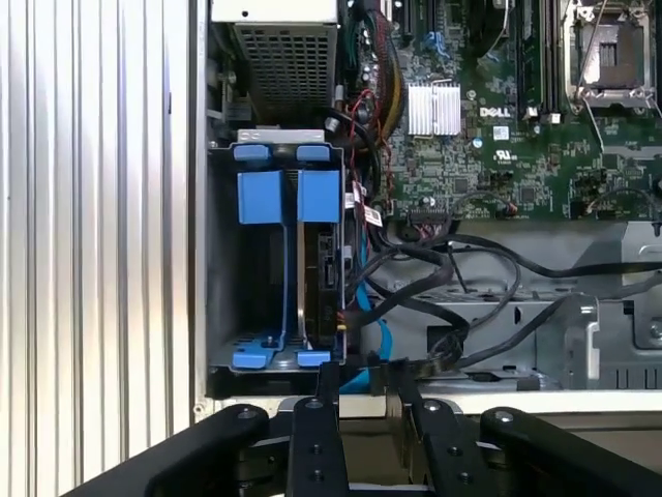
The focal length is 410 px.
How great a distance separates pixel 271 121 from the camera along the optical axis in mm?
328

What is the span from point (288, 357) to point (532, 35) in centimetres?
32.4

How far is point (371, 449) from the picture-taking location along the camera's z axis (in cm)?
19.0

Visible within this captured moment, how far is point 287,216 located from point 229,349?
0.078 m

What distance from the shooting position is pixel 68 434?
0.351 metres

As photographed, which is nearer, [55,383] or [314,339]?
[314,339]

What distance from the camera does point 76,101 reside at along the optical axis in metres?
0.363

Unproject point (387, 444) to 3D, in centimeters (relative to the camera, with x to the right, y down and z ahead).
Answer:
(2.7, 8.9, 19.1)

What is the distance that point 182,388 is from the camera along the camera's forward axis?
0.359m

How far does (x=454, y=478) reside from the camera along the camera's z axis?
0.077 metres

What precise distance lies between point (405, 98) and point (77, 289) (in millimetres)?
330

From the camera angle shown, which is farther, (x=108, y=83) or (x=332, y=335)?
(x=108, y=83)

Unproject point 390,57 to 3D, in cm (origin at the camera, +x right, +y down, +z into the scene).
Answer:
(4.1, -13.4, 27.8)

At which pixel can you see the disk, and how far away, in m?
(320, 196), 0.209 m

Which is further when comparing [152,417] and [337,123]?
[152,417]

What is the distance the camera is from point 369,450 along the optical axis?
0.190 m

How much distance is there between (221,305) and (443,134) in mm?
231

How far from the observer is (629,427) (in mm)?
199
